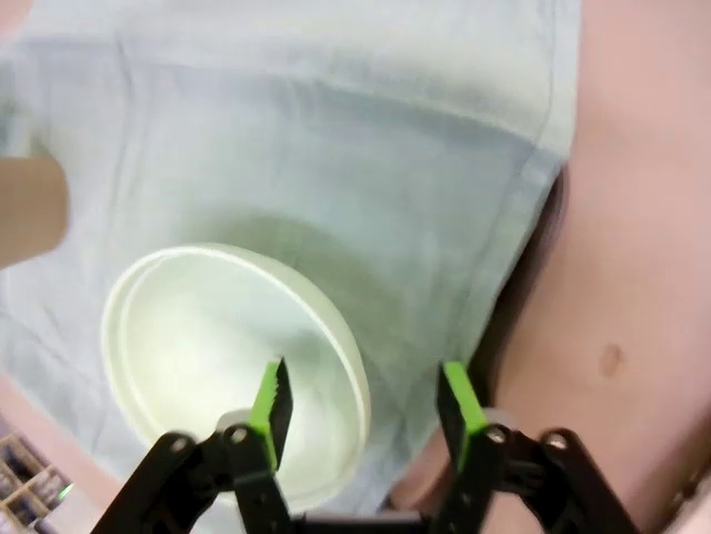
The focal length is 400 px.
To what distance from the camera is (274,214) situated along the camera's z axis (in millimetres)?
173

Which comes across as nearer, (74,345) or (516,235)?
(516,235)

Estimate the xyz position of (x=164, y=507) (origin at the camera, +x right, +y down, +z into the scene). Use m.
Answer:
(-0.050, 0.059, 0.082)

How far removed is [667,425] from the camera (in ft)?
0.486

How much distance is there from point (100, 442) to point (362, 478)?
8.04 inches

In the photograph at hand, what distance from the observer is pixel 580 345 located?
0.502ft

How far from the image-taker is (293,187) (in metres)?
0.168

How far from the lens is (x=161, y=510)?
0.080 m

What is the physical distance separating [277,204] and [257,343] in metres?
0.063

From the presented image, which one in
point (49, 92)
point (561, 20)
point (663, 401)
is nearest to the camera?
point (561, 20)

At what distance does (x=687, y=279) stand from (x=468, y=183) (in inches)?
4.16

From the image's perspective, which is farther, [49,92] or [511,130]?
[49,92]

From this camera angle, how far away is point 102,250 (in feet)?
0.692

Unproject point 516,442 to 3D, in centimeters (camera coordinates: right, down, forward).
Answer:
(4.7, 5.0, 10.9)

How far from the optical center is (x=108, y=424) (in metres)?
0.242

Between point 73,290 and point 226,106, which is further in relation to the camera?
point 73,290

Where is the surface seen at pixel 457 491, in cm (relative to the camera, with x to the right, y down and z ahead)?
(2.4, 5.3, 8.8)

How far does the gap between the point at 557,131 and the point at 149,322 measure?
20.0 centimetres

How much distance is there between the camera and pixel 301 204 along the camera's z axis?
0.553ft

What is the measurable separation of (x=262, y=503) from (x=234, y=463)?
0.017 metres

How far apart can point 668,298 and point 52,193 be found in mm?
340

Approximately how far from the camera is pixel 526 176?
144mm

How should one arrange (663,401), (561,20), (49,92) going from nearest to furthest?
(561,20) → (663,401) → (49,92)
